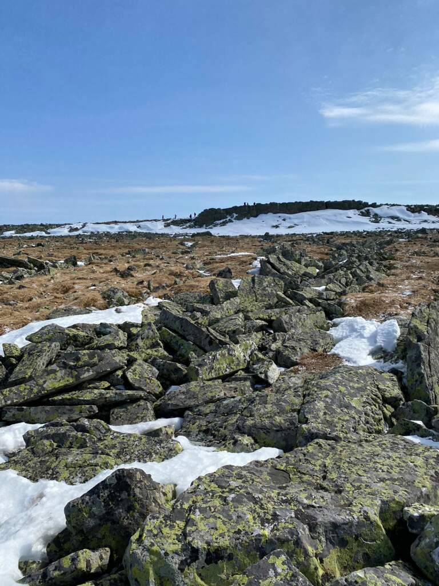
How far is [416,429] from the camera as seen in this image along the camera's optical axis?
9.27 m

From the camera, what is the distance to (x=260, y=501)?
5.86m

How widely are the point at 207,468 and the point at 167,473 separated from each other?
0.94 meters

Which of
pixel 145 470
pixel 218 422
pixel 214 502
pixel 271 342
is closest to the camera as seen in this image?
pixel 214 502

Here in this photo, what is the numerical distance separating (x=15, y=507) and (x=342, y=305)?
64.7 ft

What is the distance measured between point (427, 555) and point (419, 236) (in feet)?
245

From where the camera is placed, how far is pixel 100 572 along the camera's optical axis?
18.2ft

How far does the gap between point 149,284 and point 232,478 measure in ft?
74.9

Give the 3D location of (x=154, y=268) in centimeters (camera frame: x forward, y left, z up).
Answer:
(3909, 746, 284)

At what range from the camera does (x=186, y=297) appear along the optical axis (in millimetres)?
22734

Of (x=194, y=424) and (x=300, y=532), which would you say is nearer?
(x=300, y=532)

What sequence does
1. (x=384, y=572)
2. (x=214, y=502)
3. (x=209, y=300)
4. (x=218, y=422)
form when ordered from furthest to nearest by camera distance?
1. (x=209, y=300)
2. (x=218, y=422)
3. (x=214, y=502)
4. (x=384, y=572)

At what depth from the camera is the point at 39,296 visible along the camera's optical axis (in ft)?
85.8

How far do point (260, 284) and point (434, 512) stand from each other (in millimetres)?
17579

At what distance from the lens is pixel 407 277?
30906mm

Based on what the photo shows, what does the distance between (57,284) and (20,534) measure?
85.2 ft

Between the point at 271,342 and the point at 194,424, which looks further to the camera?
the point at 271,342

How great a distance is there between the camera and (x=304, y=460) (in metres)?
7.60

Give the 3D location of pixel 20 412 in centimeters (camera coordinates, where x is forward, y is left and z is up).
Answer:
(1091, 632, -381)

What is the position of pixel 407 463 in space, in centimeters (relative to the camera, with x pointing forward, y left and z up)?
(727, -400, -361)

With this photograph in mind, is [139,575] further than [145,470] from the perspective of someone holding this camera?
No

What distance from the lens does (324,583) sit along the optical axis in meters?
4.87

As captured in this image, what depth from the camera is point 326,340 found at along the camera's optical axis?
1683cm
